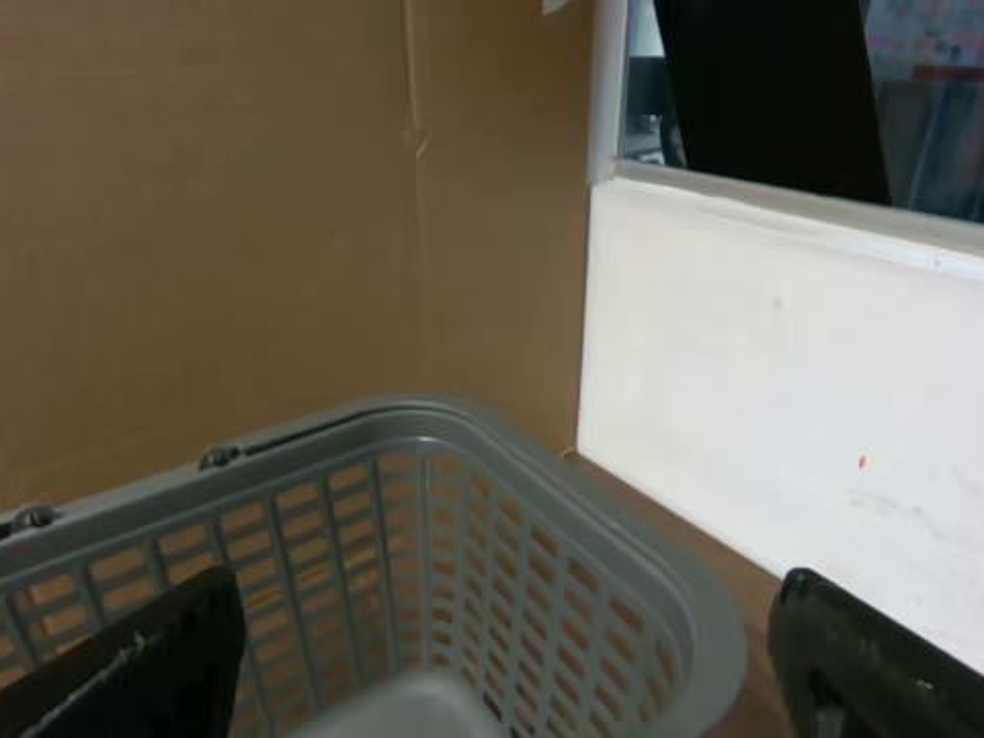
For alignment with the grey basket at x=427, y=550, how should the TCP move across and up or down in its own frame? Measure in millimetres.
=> Left by 56 mm and down by 265 mm.
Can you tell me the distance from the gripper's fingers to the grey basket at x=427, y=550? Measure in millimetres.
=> Approximately 415 mm.
